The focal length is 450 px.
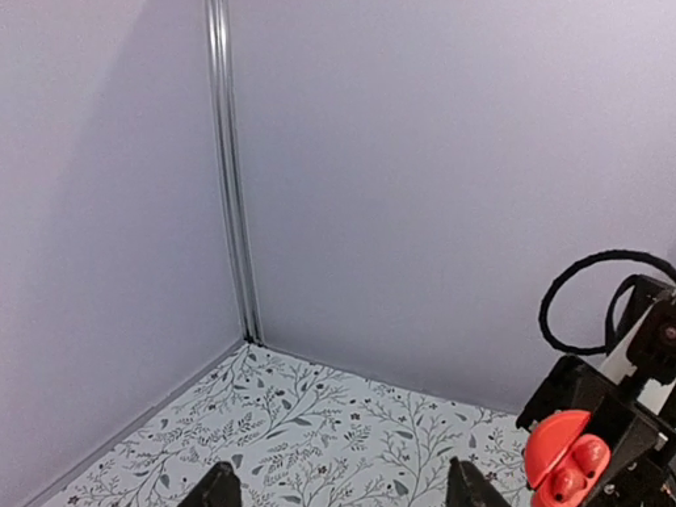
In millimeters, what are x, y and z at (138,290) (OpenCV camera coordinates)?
(-340, 63, 712)

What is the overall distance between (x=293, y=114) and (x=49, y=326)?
0.536 metres

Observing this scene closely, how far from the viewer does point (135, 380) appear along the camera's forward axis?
72.0 cm

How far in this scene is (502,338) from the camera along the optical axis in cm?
71.7

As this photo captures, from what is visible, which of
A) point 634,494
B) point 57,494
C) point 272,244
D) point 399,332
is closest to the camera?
point 634,494

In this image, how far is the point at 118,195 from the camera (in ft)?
2.137

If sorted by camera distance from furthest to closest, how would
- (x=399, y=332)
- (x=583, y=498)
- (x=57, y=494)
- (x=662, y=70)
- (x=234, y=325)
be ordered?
(x=234, y=325) > (x=399, y=332) > (x=57, y=494) > (x=662, y=70) > (x=583, y=498)

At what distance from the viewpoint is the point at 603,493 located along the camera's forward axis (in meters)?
0.202

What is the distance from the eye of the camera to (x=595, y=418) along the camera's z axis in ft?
0.746

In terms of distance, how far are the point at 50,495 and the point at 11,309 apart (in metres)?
0.302

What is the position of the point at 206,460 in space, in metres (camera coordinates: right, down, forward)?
(-0.206, 0.322, 0.630)

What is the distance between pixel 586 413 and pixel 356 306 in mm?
668

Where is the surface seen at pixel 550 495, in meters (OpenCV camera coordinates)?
(0.094, 0.107, 0.163)

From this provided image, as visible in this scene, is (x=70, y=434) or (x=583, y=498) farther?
(x=70, y=434)

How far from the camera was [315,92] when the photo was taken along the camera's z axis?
73.2cm

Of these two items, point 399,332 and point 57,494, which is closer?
point 57,494

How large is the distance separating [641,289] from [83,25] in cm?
74.2

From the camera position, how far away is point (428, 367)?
2.661 ft

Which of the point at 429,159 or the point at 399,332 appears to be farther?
the point at 399,332

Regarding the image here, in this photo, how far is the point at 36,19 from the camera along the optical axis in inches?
18.10

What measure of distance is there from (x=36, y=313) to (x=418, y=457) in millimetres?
604

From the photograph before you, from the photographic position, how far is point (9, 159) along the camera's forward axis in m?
0.478

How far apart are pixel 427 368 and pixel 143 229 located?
0.569 metres
